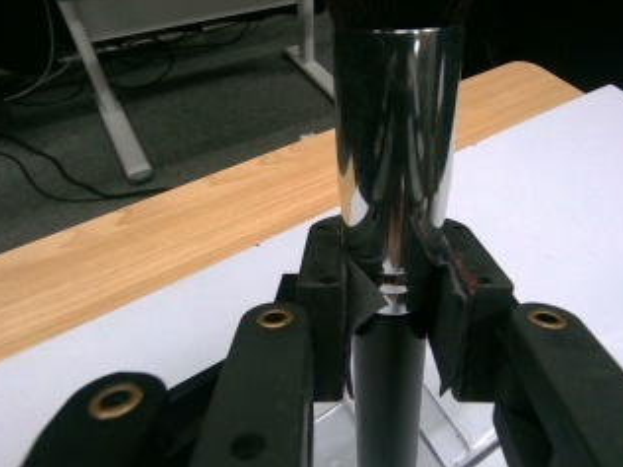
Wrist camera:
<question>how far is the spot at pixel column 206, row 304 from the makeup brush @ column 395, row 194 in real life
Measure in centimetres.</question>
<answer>20.6 cm</answer>
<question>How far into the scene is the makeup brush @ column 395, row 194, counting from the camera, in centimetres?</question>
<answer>7.7 cm</answer>
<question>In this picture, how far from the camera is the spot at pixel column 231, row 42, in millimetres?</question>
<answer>1798 mm</answer>
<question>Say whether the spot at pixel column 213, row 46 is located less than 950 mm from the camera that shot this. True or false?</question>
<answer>false</answer>
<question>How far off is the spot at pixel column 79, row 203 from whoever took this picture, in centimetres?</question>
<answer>125.3 cm</answer>
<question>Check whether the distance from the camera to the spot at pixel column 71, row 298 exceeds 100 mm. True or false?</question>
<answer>true</answer>
